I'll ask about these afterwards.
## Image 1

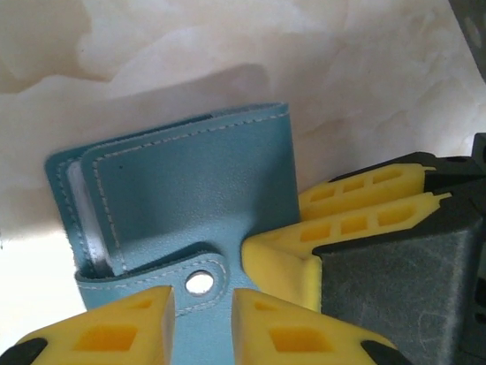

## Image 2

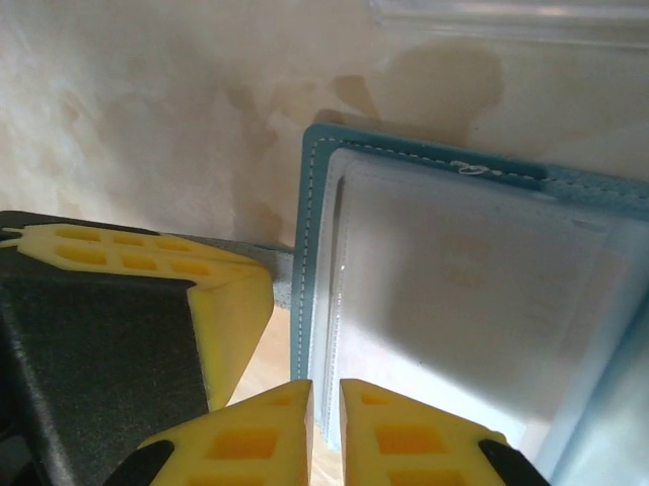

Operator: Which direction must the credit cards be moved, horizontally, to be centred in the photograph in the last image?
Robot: left
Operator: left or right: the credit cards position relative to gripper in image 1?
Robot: left
